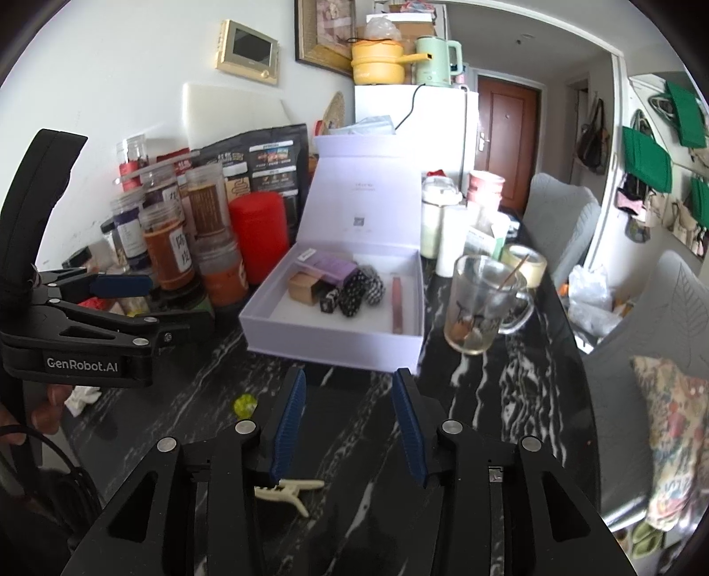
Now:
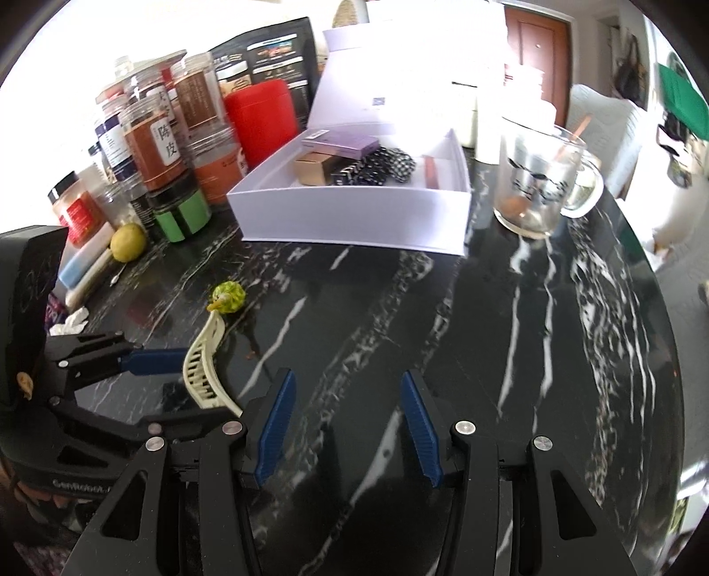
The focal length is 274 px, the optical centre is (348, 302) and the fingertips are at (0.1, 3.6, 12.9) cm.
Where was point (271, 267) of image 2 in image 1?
[275, 379]
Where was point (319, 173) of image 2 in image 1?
[308, 294]
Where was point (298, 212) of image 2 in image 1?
[294, 338]
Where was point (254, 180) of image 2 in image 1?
[256, 301]
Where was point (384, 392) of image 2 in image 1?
[361, 471]
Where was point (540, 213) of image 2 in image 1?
[481, 333]
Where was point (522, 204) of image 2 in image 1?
[465, 330]
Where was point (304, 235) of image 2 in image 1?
[298, 353]
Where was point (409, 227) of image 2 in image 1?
[378, 357]
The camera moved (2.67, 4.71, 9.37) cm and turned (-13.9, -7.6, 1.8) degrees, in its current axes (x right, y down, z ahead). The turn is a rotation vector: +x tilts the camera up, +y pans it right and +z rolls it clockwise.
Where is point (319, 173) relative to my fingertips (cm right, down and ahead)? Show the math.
Same point in image 1: (308, 294)
Lens distortion: too large to triangulate
Depth ~ 30.3 cm
Right of the camera ~ -3.5 cm
Down from the camera ~ -15.6 cm
From the fingertips = (right, down, depth) - fingertips = (-3.5, -15.6, 30.3) - (0.1, 3.6, 12.9) = (-3.6, -19.2, 17.4) cm
Is that point where the fingertips would close? no
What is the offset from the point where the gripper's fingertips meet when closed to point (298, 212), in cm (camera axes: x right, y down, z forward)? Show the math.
Same point in image 1: (294, 338)
Lens distortion: too large to triangulate
Depth ~ 23.1 cm
Right of the camera ~ -4.5 cm
Down from the camera ~ -8.0 cm
From the fingertips = (right, down, depth) - fingertips = (-4.5, -8.0, 23.1) - (0.1, 3.6, 12.9) = (-4.6, -11.6, 10.2) cm
Is that point where the fingertips would close? no
